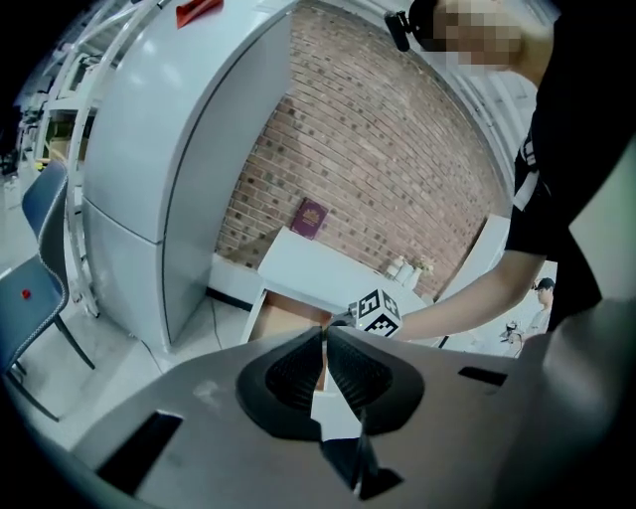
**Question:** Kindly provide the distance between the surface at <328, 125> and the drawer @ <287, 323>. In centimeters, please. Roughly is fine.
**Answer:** 107cm

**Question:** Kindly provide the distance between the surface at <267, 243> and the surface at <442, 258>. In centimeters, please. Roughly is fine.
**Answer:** 160cm

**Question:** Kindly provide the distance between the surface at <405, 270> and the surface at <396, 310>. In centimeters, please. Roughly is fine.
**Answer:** 100cm

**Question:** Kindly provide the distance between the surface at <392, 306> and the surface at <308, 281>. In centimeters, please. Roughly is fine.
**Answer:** 30cm

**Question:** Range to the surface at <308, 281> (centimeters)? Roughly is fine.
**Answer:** 50cm

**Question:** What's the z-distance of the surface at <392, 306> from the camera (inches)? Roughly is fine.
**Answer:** 10in

